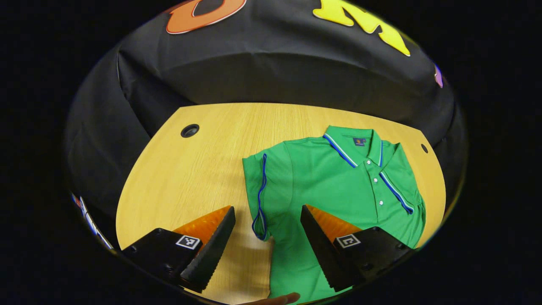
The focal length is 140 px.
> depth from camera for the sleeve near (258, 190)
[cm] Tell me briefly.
Roughly 19.9 cm.
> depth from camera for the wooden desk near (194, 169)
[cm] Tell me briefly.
Roughly 22.8 cm.
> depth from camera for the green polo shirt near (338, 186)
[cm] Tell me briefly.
Roughly 20.1 cm.
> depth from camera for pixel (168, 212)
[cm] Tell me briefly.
Roughly 16.6 cm.
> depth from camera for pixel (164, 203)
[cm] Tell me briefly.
Roughly 17.5 cm.
